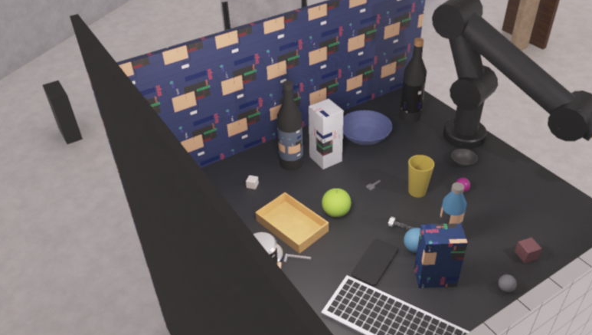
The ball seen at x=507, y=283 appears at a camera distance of 135 centimetres.
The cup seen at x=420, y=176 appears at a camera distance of 159 centimetres.
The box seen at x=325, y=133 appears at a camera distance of 168 centimetres.
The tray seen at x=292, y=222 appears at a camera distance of 158 centimetres.
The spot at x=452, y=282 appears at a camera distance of 138 centimetres.
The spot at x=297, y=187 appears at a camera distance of 170 centimetres.
